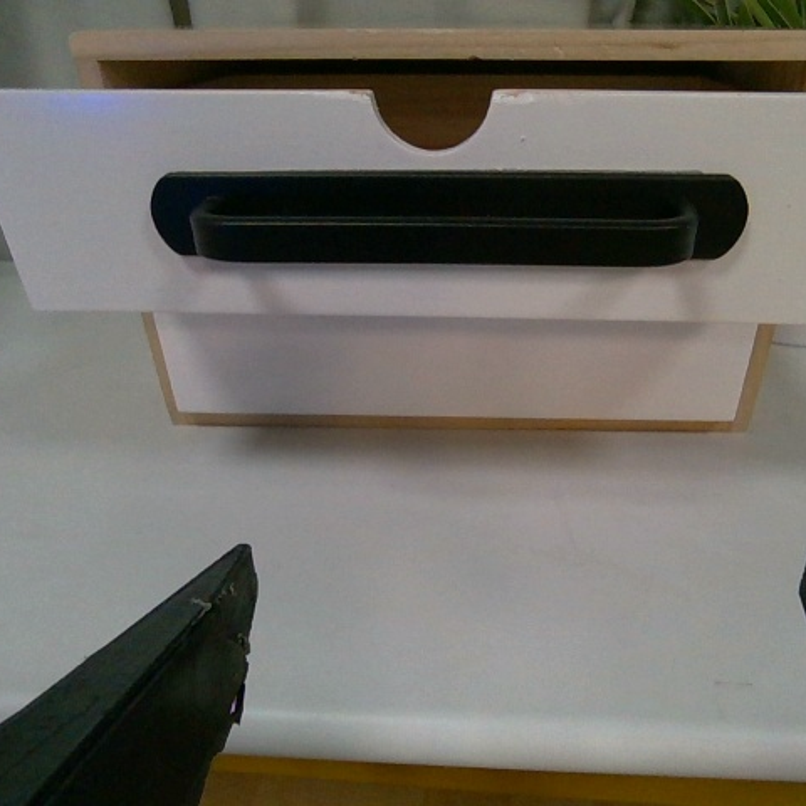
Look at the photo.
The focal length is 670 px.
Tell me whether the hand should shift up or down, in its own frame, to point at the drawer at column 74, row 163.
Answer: To aim directly at the drawer at column 74, row 163, the end effector must shift, in its own frame, up.
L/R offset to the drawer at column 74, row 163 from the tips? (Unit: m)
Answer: 0.143 m left to line up with the drawer at column 74, row 163.
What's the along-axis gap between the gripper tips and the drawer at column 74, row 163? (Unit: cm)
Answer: 16.6 cm along the approach axis.
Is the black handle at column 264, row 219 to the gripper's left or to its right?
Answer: I'd say left.
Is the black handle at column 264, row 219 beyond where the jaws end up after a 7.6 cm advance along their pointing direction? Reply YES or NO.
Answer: YES
